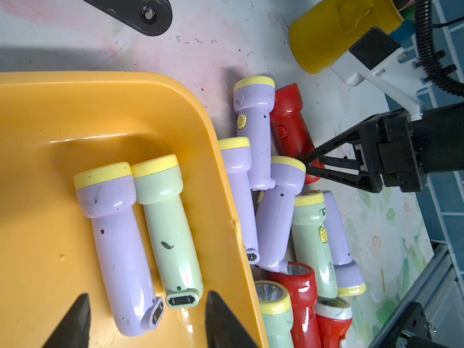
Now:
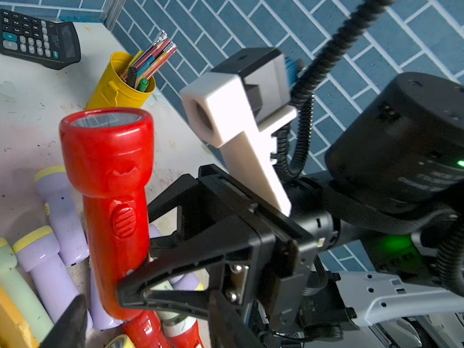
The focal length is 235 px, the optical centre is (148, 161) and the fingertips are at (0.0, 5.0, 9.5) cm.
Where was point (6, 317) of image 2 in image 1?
[222, 206]
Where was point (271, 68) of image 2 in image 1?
out of view
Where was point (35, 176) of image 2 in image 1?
[239, 82]
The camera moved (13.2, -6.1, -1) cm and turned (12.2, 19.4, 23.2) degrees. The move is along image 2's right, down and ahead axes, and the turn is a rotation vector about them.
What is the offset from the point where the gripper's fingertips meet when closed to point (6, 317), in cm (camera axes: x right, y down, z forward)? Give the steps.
In image 1: (222, 206)
Lens distortion: small
With the camera's turn undone = (222, 206) rotated by (-12.2, -19.4, -23.2) degrees = (165, 238)
Disparity in x = 165 − 6 = 159 px
Pixels from centre = 165 − 148 = 17 px
Depth = (focal length × move right − pixels from centre × move ahead) / disparity = (235 × 13.2 − 17 × (-1)) / 159 = (3102 − (-17)) / 159 = 3119 / 159 = 19.6 cm
Right of the camera ≈ -11.8 cm
Down from the camera ≈ 12.1 cm
From the fingertips = (right, down, depth) − fingertips = (-11.8, 12.1, 19.6) − (0.0, 5.0, 9.5) = (-11.8, 7.1, 10.1) cm
Between the fingers? no
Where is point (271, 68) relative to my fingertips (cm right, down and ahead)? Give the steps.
In image 1: out of view, so can't triangulate
Estimated depth ≈ 11.8 cm
Right of the camera ≈ 6.2 cm
Down from the camera ≈ -4.4 cm
From the fingertips = (right, down, depth) − fingertips = (6.2, -4.4, 11.8) − (0.0, 5.0, 9.5) = (6.2, -9.4, 2.3) cm
Between the fingers? no
